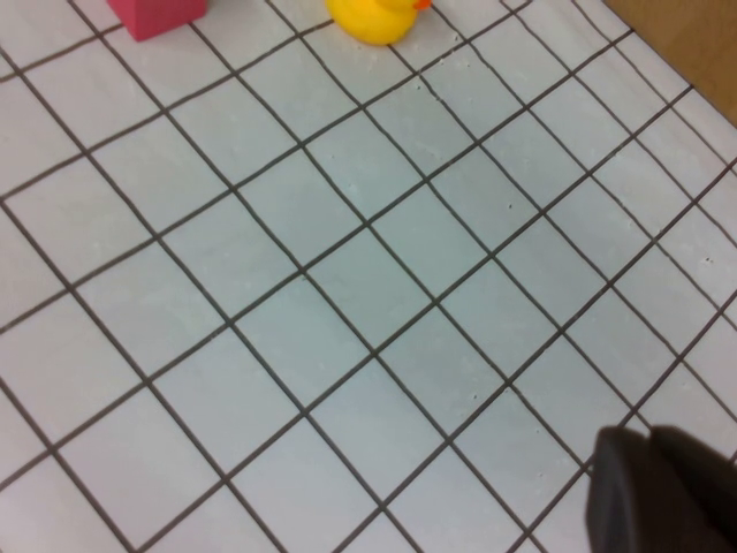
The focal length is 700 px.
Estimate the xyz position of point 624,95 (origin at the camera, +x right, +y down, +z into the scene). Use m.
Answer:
(0.145, -0.110, 0.395)

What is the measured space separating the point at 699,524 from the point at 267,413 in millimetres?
211

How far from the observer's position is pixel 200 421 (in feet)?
0.89

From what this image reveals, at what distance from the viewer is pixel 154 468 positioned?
0.26 m

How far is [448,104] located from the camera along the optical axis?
36.0cm

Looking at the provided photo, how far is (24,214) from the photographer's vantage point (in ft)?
0.93

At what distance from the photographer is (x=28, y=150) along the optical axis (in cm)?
29.3

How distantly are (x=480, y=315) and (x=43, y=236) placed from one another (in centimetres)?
18.9

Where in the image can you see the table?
(344, 289)

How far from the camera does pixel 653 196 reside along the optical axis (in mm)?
374

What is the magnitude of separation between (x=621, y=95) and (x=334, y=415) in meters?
0.25

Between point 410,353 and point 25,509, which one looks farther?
point 410,353

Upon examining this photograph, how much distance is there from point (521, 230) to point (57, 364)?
216 mm

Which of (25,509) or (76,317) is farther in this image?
(76,317)

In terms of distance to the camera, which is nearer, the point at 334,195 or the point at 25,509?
the point at 25,509

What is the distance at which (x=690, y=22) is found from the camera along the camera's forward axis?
388mm

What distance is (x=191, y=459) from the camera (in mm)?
266

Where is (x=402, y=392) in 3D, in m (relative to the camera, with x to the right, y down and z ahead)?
(0.015, 0.043, 0.298)
